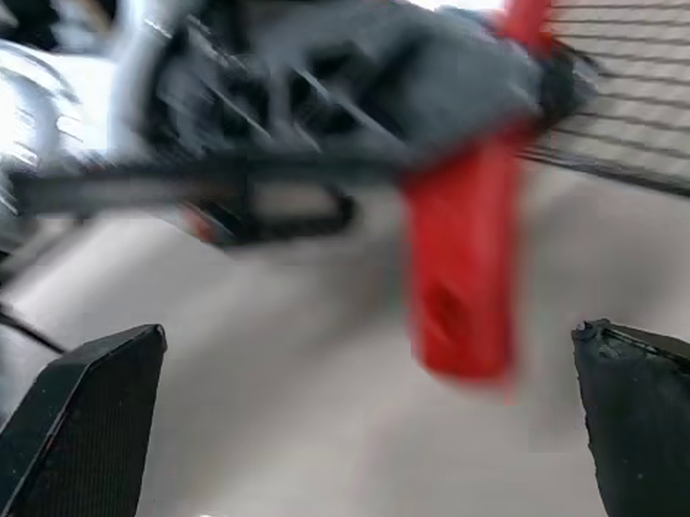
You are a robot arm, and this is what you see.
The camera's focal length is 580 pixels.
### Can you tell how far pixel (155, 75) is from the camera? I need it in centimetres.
Approximately 12.6 centimetres.

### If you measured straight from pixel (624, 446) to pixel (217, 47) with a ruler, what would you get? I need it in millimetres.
Approximately 100 millimetres.

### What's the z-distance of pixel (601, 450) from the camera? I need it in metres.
Approximately 0.090 metres.

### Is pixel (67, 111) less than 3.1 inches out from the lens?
Nope.

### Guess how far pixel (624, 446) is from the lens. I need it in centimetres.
Approximately 8.3 centimetres.

